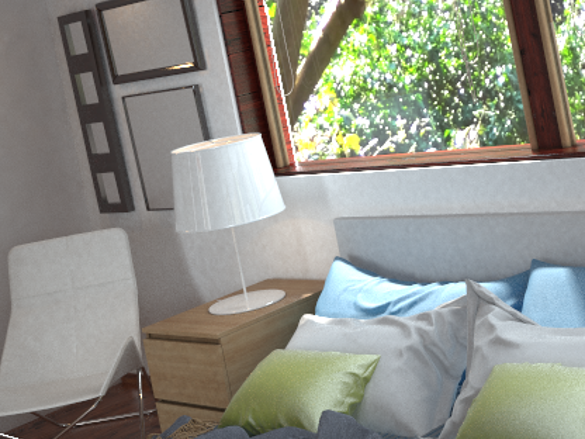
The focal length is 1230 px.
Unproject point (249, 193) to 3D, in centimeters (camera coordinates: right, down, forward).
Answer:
(-15, -9, 429)

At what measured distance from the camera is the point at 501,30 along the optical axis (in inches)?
155

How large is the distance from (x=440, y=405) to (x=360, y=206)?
106cm

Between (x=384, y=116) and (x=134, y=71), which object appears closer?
(x=384, y=116)

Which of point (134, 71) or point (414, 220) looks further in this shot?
point (134, 71)

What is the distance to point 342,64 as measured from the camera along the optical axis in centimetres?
449

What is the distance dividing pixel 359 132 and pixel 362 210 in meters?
0.30

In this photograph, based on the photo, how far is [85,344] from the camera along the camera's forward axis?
4994mm

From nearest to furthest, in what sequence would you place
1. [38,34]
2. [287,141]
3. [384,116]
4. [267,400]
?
[267,400] < [384,116] < [287,141] < [38,34]

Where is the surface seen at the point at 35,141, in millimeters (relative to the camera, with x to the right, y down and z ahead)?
(-1144, -355, 5548)

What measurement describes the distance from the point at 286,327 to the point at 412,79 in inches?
37.9

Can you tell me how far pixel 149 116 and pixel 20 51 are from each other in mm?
783

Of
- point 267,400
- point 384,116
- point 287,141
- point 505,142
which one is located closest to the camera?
point 267,400

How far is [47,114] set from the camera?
18.3ft

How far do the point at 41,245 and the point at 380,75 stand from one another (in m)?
1.62

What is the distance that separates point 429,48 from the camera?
417cm

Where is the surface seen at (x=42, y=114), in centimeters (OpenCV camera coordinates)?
(-112, -48, 557)

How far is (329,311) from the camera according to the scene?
416 centimetres

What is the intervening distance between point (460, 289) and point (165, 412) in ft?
4.03

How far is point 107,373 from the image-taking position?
16.1ft

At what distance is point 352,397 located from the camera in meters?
3.57

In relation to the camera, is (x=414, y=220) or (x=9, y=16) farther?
(x=9, y=16)

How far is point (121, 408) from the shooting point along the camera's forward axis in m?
5.44
